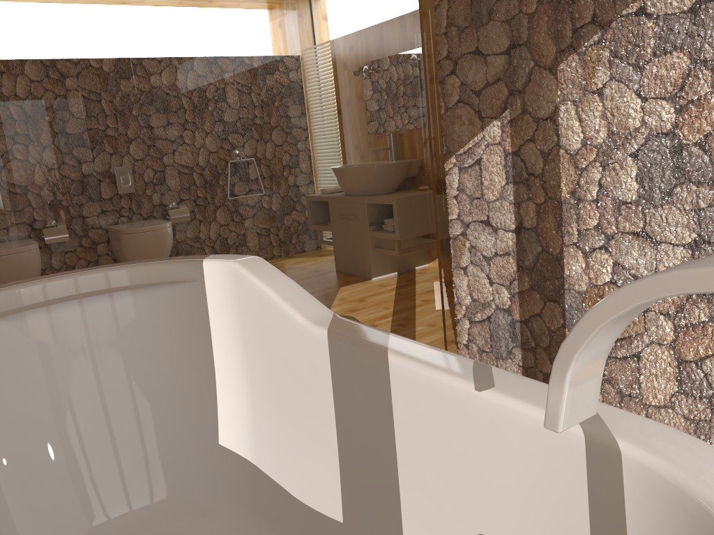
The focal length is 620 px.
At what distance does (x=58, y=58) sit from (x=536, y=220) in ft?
12.2

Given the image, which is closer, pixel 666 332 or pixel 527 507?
pixel 527 507

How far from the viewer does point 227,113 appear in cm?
503

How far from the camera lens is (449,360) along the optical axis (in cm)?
100

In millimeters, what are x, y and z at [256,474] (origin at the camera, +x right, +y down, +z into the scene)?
(-251, 515, 1542)

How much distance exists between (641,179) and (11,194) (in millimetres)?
4040

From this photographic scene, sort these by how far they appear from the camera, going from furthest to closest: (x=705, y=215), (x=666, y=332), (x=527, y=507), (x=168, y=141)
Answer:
(x=168, y=141) → (x=666, y=332) → (x=705, y=215) → (x=527, y=507)

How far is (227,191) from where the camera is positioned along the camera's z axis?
4.99 meters

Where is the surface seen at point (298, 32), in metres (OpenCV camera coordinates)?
(-0.51, -2.02, 5.30)

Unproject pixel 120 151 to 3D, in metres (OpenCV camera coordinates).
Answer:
(-1.76, -0.86, 4.60)

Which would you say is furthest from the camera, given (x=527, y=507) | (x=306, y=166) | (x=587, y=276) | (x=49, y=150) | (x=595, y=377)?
(x=306, y=166)

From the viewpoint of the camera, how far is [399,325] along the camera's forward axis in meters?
3.18

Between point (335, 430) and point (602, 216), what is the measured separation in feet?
3.55

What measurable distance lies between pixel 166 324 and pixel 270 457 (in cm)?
47

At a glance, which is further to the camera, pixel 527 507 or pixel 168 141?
pixel 168 141

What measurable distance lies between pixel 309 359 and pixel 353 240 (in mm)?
3083

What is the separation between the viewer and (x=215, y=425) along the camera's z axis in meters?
1.64

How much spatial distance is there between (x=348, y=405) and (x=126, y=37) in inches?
166

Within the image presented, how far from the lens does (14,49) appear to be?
13.6 ft

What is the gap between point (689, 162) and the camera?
1.59 metres

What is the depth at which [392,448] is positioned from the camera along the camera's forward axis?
1.08 meters

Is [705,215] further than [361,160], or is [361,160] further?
[361,160]

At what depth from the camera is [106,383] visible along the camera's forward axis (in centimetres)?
164
